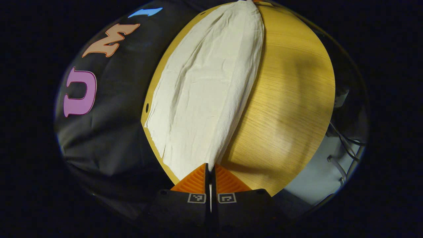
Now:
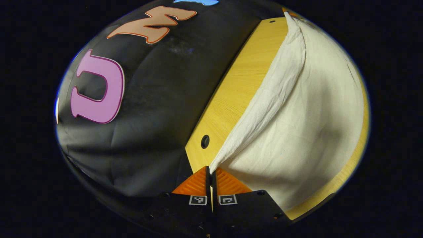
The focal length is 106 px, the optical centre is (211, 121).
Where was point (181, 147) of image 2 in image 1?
[138, 119]
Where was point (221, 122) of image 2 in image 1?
[151, 92]
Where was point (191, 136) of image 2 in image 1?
[142, 107]
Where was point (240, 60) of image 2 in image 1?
[165, 51]
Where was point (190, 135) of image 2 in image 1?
[142, 107]
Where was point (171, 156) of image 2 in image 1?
[133, 128]
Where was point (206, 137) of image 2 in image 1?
[146, 105]
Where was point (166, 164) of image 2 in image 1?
[129, 134]
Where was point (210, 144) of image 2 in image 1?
[147, 107]
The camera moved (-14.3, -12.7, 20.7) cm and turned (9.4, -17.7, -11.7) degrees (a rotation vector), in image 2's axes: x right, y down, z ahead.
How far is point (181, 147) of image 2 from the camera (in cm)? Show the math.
Match in image 1: (138, 119)
Lens distortion: too large to triangulate
Estimated depth ≈ 45.0 cm
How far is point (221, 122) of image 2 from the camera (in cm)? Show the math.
Match in image 1: (151, 92)
Lens distortion: too large to triangulate
Estimated depth ≈ 32.3 cm
